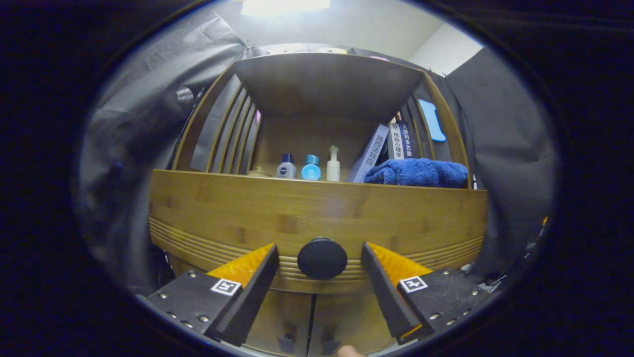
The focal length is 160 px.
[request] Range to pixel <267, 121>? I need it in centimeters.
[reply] 60.9 cm
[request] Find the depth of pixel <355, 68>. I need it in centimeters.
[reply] 32.4 cm
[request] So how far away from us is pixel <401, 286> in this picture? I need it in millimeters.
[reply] 64 mm
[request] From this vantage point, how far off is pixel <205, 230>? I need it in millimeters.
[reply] 149 mm
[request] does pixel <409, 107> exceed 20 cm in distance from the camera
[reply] yes
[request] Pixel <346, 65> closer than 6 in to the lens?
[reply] no
